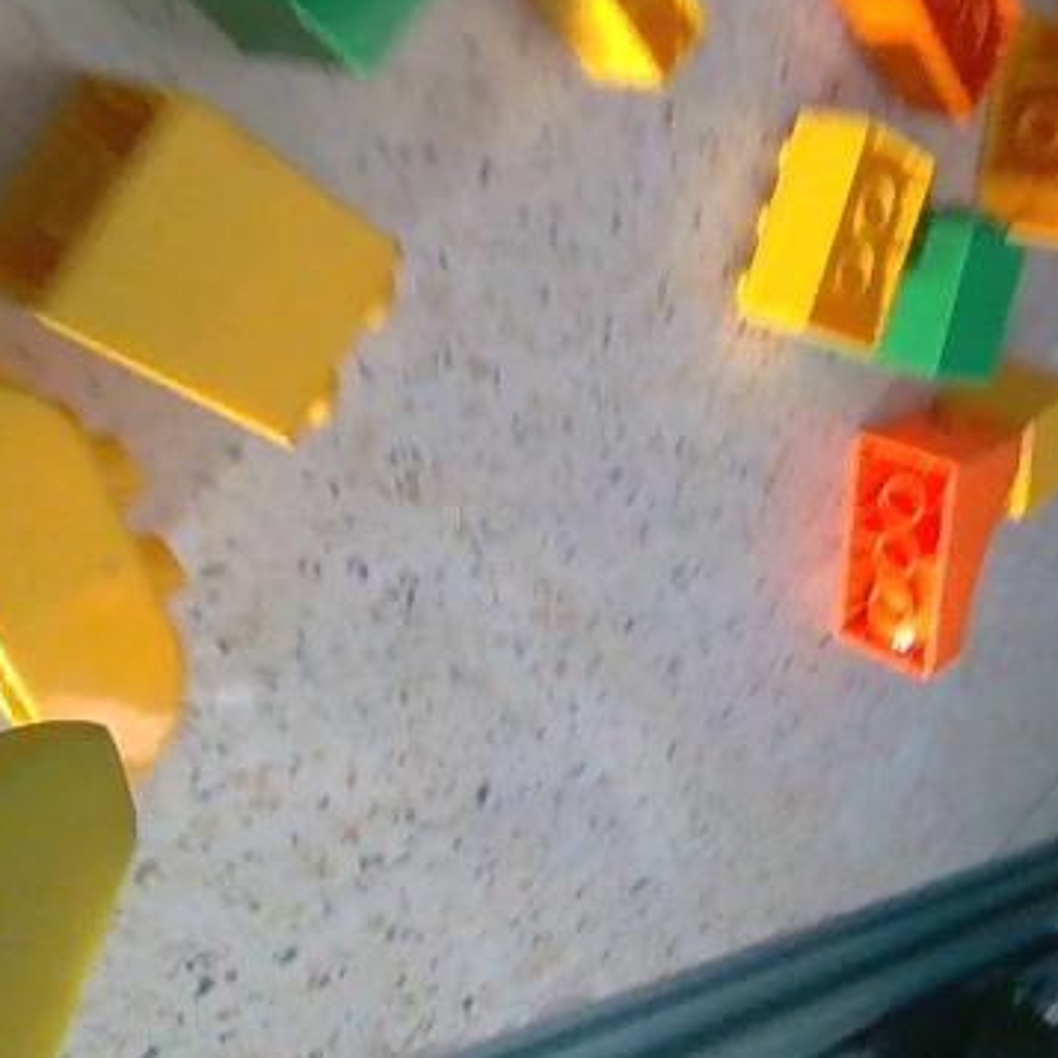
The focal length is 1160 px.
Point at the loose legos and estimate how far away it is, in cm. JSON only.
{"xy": [902, 543], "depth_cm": 32.3}
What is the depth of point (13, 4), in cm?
14.7
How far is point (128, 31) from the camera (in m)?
0.158
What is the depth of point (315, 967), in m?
0.223
